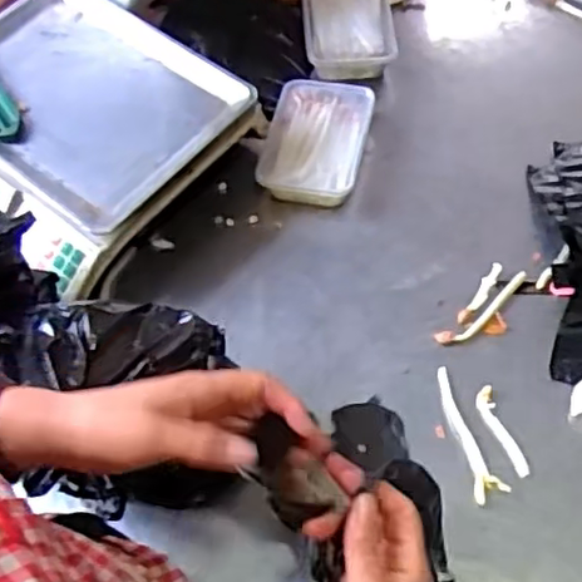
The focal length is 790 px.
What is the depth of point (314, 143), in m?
0.904
